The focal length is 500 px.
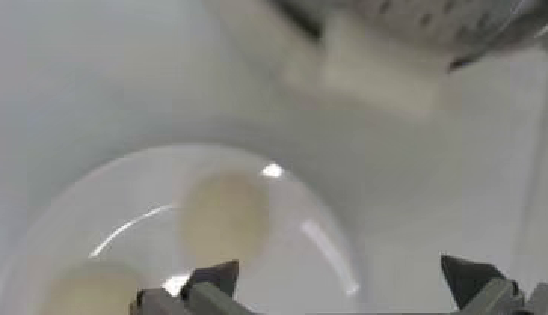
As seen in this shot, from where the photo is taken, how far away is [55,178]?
1.415ft

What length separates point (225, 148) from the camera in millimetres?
464

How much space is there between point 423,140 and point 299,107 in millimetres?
145

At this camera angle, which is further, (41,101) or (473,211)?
(473,211)

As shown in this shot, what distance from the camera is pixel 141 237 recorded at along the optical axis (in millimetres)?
444

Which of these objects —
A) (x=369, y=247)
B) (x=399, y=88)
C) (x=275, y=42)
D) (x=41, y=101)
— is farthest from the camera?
(x=369, y=247)

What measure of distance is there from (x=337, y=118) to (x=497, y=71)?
211 millimetres

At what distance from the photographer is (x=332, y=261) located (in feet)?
1.593

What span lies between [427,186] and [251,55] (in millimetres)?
235

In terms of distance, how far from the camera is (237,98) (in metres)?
0.473

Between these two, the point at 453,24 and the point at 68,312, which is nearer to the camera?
the point at 453,24

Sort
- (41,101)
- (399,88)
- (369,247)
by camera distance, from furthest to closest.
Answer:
(369,247) > (41,101) > (399,88)

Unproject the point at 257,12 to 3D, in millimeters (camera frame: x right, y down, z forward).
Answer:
(-11, -100, 347)

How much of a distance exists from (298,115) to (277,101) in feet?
0.082

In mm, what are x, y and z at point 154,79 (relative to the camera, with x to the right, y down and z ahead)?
(-104, -70, 453)

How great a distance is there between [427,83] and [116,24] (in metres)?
0.281

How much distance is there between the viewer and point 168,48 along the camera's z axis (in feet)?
1.495

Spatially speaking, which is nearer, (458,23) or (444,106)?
(458,23)

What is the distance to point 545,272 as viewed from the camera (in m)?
0.523

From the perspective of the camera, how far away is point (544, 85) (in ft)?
1.880

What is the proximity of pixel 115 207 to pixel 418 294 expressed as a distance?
1.062 ft

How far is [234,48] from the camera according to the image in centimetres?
47.2

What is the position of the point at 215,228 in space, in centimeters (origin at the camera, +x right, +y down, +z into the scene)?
(-5.2, 6.4, 46.0)
